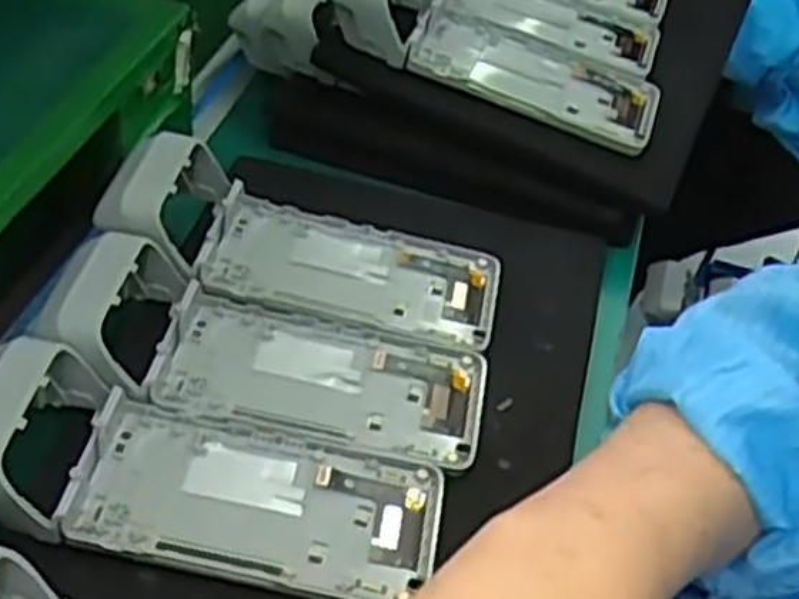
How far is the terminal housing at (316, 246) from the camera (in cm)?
59.1
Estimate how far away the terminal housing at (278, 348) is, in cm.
52.5
